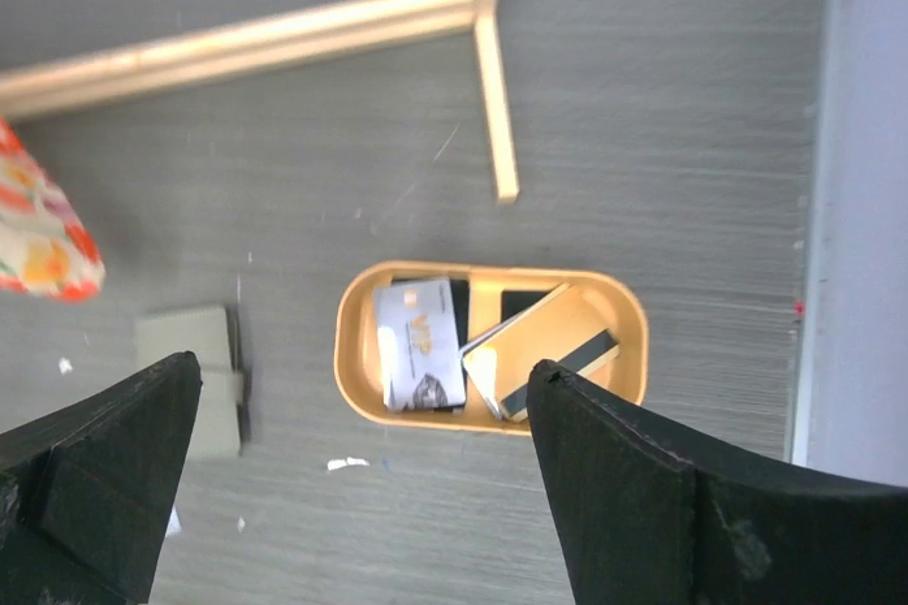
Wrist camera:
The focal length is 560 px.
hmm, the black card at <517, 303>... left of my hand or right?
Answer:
right
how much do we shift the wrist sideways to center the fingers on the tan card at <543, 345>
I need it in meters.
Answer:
right 0.119 m
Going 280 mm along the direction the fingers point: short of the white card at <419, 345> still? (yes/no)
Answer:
no
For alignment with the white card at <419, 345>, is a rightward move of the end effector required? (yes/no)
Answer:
yes
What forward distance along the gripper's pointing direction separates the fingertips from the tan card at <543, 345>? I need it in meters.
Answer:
0.138 m
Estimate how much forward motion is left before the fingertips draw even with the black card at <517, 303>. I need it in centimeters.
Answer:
16.5 cm
